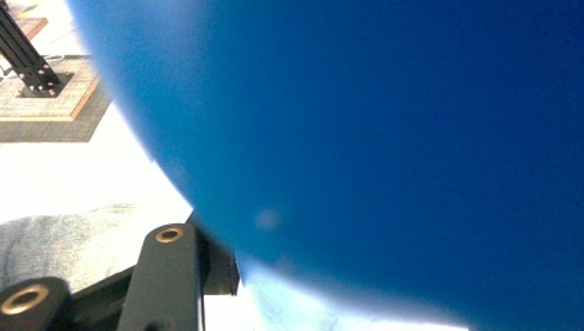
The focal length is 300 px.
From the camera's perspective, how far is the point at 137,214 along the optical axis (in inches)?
13.94

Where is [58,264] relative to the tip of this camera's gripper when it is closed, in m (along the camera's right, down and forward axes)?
(-0.246, 0.094, 0.190)

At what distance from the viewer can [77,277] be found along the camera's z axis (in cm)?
29.7

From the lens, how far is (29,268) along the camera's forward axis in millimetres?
297

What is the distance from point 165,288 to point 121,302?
1.5 cm

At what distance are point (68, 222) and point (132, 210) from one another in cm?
7.1

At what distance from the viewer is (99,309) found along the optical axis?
63 millimetres

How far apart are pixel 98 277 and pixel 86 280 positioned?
0.036 feet

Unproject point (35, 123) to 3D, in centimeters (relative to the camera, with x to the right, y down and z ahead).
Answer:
(-107.8, -17.5, 125.0)

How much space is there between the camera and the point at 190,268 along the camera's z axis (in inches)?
2.50

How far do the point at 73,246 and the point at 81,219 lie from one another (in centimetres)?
4.1

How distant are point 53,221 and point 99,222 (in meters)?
0.062

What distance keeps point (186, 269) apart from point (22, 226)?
40.2cm

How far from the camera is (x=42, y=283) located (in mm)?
61

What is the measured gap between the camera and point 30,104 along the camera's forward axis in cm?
130.3

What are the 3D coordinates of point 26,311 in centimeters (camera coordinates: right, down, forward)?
(-4.7, 2.6, 5.3)

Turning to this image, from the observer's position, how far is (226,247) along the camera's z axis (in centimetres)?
7.9

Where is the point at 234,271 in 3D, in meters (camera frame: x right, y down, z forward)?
(-0.015, 0.028, 0.078)

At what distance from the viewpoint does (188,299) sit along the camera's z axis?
0.180 ft
